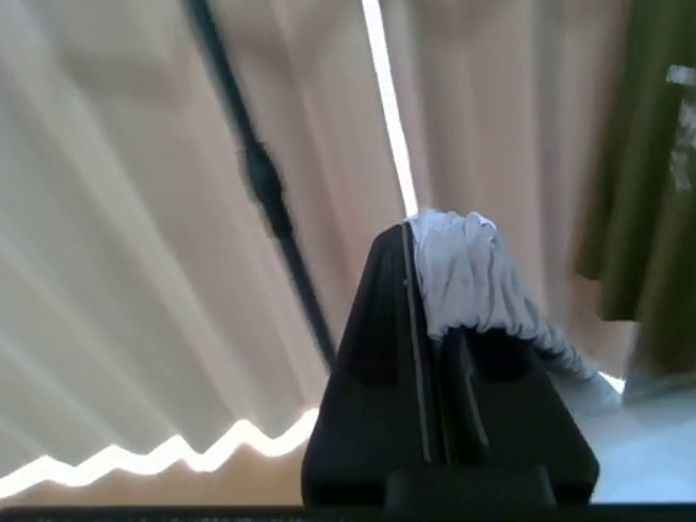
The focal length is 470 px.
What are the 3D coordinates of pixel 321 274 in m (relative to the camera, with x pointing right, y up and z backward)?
(-0.048, -0.025, -0.861)

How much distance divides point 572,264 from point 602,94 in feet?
1.03

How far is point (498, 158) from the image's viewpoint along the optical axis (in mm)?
724

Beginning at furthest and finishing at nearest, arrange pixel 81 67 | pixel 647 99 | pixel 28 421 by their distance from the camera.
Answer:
pixel 28 421 → pixel 81 67 → pixel 647 99

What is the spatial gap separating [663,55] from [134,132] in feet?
2.13

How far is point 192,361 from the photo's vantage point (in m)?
1.01

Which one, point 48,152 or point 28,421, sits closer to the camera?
point 48,152

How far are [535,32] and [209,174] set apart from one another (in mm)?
501

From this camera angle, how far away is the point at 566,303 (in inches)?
35.49

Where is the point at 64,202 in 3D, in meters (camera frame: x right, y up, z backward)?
(-0.437, 0.091, -0.756)

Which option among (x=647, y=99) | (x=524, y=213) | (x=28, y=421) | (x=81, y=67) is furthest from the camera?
(x=28, y=421)

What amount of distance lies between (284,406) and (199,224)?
0.52m

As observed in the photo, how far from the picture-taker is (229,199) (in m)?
0.74

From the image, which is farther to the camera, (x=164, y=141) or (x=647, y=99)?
(x=164, y=141)

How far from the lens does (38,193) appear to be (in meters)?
0.74

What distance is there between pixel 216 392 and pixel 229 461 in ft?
0.62

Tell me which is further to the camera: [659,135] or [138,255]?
[138,255]

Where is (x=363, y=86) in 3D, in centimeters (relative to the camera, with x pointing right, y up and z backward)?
(2.1, 23.5, -63.0)

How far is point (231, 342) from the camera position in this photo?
0.93 meters

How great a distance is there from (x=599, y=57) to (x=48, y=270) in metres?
0.91

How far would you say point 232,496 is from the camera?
1.07 m

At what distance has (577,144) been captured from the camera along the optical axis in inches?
27.50

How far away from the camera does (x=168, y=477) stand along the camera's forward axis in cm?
113.8
